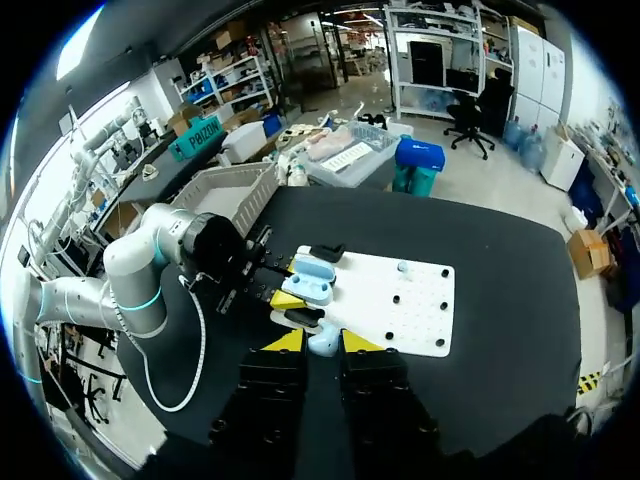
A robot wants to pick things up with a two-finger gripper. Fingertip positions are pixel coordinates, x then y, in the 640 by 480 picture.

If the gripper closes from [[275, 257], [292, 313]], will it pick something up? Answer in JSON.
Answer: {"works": false, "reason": "finger_hits_object"}

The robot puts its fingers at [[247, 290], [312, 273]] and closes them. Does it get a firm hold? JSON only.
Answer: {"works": false, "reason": "too_narrow"}

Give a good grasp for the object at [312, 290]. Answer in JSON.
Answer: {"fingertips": [[272, 316], [293, 254]]}

